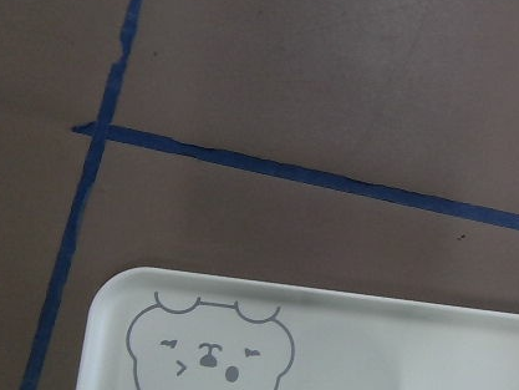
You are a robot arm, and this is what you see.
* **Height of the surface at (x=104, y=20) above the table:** 0.000 metres.
